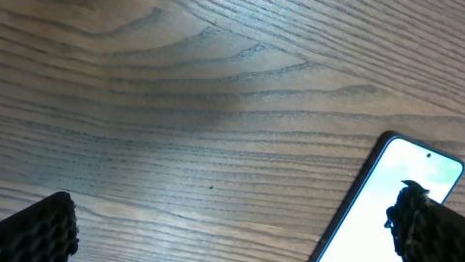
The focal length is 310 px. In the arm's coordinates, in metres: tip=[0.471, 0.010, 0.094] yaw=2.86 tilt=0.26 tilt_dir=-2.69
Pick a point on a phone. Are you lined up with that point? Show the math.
Phone: pixel (355, 248)
Where the gripper would land: (193, 107)
Offset right in the picture ≈ 0.123 m
Offset up in the picture ≈ -0.120 m
Picture right, in the arm's axes = (cos(yaw), sin(yaw)) = (cos(2.86), sin(2.86)) = (-0.961, 0.278)
Picture up, in the arm's axes = (-sin(yaw), cos(yaw)) = (-0.278, -0.961)
Move = offset right * picture right + offset up * picture up = 0.123 * (-0.961, 0.278) + (-0.120) * (-0.278, -0.961) = (-0.085, 0.150) m
Target = tip + move = (0.471, 0.010) + (-0.085, 0.150) = (0.386, 0.160) m
Distance to move = sqrt((-0.085)^2 + 0.150^2) = 0.172 m
Lined up (within 0.02 m)? 0.172 >= 0.02, so no
